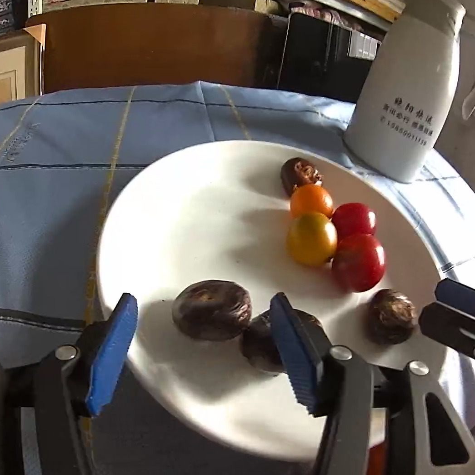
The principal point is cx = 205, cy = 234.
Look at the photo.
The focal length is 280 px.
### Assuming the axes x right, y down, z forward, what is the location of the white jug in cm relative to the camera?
25.9, -16.7, 26.0

